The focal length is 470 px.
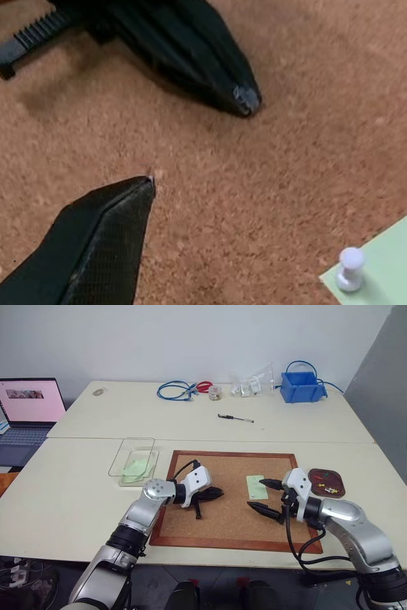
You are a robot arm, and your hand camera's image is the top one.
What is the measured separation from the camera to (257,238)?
0.487 feet

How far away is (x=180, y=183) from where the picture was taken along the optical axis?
0.551 ft

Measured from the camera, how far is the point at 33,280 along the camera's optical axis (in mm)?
67

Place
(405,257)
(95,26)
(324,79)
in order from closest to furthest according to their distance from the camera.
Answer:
(405,257)
(324,79)
(95,26)

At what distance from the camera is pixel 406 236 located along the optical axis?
0.461 feet

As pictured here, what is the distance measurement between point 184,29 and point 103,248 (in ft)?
0.411

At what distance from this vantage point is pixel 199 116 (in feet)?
0.622

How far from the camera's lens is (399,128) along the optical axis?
17.0 centimetres

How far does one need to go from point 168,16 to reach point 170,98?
0.034m

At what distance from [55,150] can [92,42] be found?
7.0 centimetres

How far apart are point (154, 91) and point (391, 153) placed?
0.101 metres

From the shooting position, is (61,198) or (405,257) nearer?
(405,257)

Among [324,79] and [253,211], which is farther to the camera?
[324,79]

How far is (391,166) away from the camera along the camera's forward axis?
15.9cm

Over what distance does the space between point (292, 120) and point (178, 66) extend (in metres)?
0.049

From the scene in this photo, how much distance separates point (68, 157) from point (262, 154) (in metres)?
0.074

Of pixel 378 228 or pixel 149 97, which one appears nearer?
pixel 378 228

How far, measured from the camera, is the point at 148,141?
18.4cm

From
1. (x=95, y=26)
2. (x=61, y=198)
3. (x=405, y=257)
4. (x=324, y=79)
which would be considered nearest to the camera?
(x=405, y=257)

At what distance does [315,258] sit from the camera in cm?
14.1

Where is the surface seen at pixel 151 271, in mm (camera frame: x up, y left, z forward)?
(-37, 16, 146)

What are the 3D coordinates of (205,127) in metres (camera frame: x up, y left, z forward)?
(0.010, -0.001, 0.185)

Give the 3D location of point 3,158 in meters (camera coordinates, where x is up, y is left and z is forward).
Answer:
(-0.002, 0.077, 0.190)
